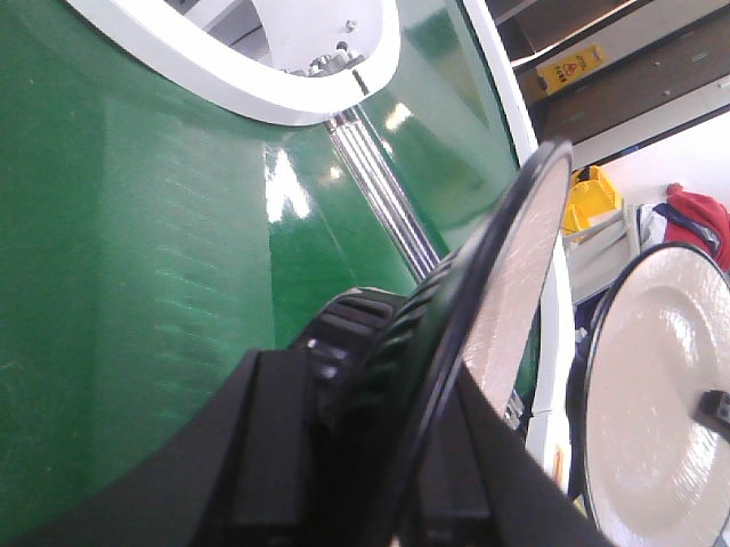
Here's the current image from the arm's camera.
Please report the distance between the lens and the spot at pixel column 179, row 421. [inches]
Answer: approx. 14.6 inches
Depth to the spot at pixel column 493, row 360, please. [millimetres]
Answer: approx. 237 millimetres
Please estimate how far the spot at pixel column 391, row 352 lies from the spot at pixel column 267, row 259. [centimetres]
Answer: approx. 40.9 centimetres
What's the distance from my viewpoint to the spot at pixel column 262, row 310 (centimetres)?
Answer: approx. 46.9 centimetres
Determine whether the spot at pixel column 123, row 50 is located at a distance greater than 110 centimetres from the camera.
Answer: no
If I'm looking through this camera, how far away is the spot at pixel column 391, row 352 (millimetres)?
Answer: approx. 92 millimetres
